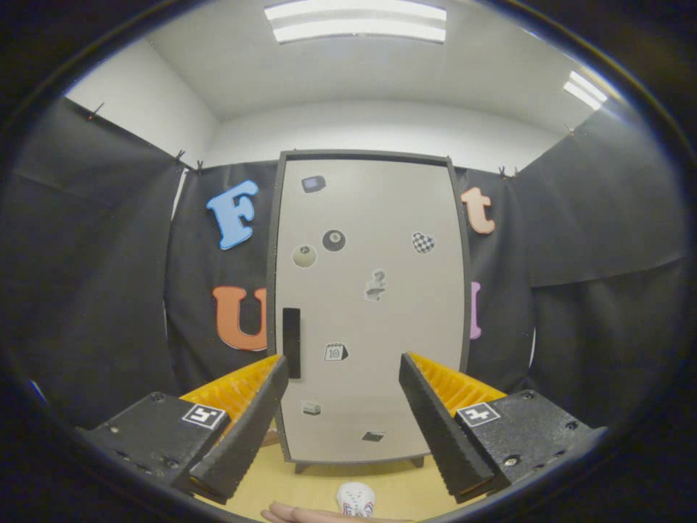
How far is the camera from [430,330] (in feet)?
1.403

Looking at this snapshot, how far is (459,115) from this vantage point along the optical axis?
4.727ft

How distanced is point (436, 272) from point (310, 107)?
1992mm

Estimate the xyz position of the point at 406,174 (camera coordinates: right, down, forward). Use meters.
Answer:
(0.138, -0.232, 0.499)

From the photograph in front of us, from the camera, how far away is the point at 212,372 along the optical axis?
811 millimetres

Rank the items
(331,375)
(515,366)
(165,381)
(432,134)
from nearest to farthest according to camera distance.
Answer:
(331,375), (165,381), (515,366), (432,134)

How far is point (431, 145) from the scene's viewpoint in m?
1.372

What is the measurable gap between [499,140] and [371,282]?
1.935 m

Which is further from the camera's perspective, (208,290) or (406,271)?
(208,290)

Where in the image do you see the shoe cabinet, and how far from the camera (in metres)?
(374, 305), 0.438 metres

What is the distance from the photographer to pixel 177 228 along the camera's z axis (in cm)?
92.4

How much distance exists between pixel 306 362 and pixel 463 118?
2192 mm

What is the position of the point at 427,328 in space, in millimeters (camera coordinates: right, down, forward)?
(157, 152, 428)

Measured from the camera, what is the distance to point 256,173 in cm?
107.4

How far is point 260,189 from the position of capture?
1.049 m

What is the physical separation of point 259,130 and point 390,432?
88.49 inches

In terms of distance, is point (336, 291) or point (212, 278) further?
point (212, 278)

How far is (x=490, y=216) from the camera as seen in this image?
107.4 centimetres

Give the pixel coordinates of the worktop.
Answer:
[316, 483]
